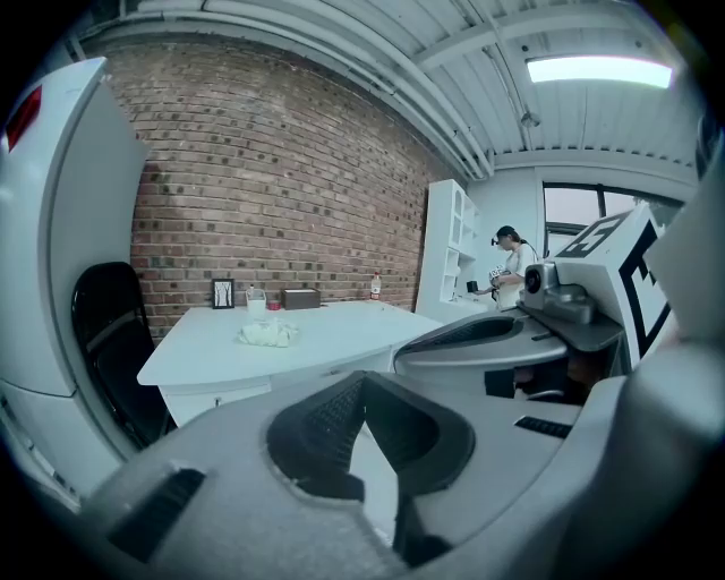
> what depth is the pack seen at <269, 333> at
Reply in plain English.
I'd estimate 0.47 m.
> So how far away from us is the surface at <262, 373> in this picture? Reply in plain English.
The depth is 0.37 m.
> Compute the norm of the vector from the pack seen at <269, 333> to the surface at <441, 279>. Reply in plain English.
Close to 1.42 m.
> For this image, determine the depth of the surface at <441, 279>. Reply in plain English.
Depth: 1.47 m.
